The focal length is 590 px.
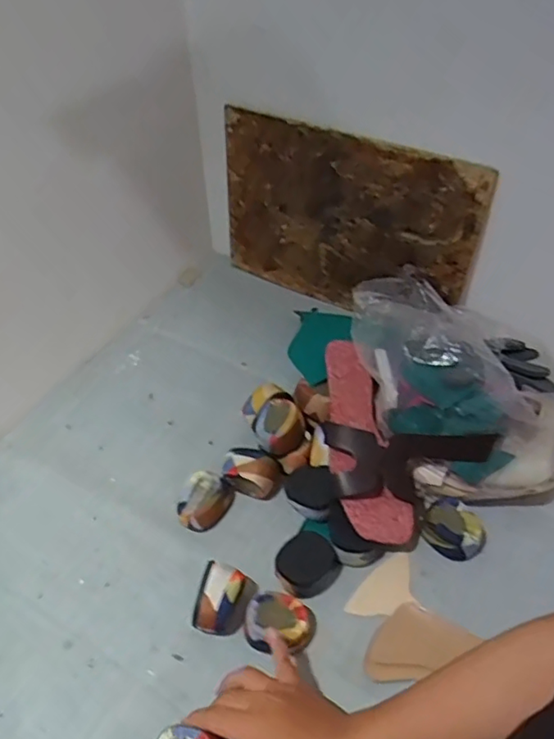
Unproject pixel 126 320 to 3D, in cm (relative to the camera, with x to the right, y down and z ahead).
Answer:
(-21.9, -7.1, 85.9)

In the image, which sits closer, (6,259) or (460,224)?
(460,224)

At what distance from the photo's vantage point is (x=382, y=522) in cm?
60.6

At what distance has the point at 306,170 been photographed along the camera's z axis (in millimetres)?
768

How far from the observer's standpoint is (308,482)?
2.144 ft

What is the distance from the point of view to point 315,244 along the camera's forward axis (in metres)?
0.844

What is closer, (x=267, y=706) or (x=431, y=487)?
(x=267, y=706)

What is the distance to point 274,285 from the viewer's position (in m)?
0.923

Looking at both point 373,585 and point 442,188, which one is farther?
point 442,188

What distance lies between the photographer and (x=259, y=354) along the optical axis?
2.713 feet

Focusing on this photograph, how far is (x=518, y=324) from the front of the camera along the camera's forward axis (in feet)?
2.773

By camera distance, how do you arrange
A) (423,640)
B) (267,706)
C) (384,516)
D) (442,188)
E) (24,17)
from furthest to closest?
(24,17) > (442,188) > (384,516) > (423,640) > (267,706)

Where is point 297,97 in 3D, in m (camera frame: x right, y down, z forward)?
(0.026, -0.332, 0.722)

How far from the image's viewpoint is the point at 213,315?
896 millimetres

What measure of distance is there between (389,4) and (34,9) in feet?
1.694

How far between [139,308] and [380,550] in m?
0.493

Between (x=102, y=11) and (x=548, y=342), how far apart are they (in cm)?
74.7

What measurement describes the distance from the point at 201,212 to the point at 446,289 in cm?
39.4

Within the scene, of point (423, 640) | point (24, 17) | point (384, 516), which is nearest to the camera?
point (423, 640)

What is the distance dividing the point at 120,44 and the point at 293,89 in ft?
0.808

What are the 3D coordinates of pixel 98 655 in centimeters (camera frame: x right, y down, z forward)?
(-17.0, 27.3, 56.3)

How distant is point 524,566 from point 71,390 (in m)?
0.584

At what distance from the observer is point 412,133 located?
0.626m
